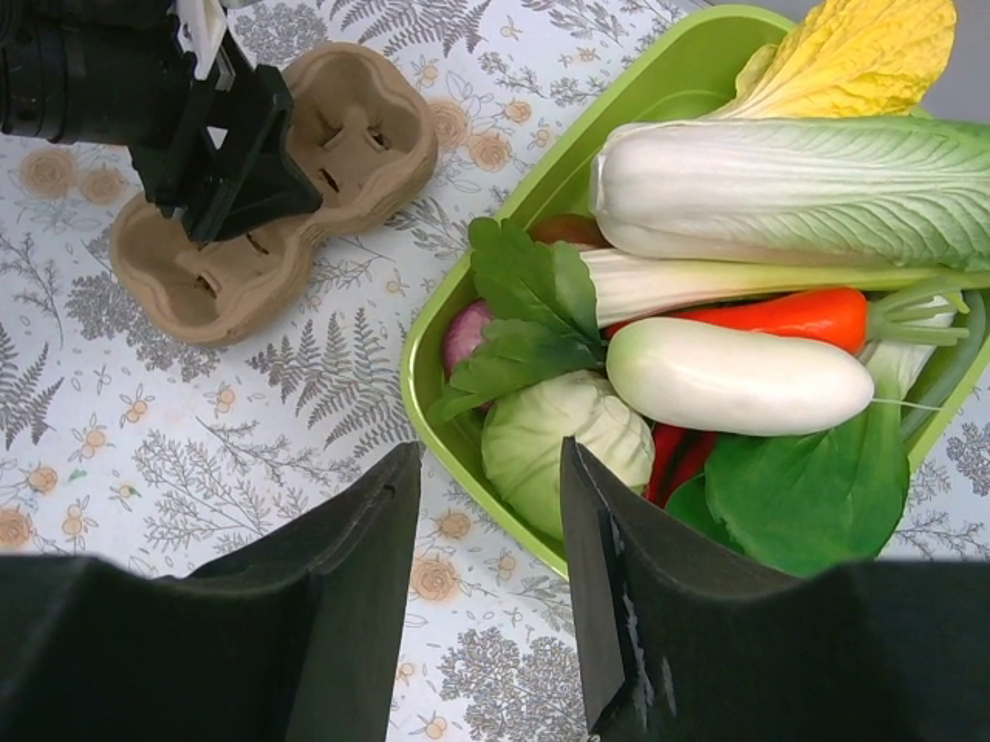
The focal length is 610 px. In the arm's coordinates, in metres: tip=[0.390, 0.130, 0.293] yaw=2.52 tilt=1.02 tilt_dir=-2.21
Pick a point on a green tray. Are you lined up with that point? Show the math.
Green tray: pixel (450, 442)
Where the gripper would land if lowered vertically: (485, 461)
Offset right in the picture ≈ -0.020 m
Offset up in the picture ≈ 0.010 m
Picture right, in the arm's axes = (cos(yaw), sin(yaw)) = (cos(2.52), sin(2.52)) = (-0.813, 0.582)
Picture up, in the arm's axes = (-sin(yaw), cos(yaw)) = (-0.582, -0.813)
Move = offset right · picture right + offset up · picture up = -0.020 · (-0.813, 0.582) + 0.010 · (-0.582, -0.813) = (0.010, -0.020) m
Goal = tip + move = (0.390, 0.130) + (0.010, -0.020) = (0.400, 0.110) m
Length of the move = √(0.010² + (-0.020)²) = 0.022 m
Lined up (within 0.02 m)? 0.022 ≥ 0.02, so no
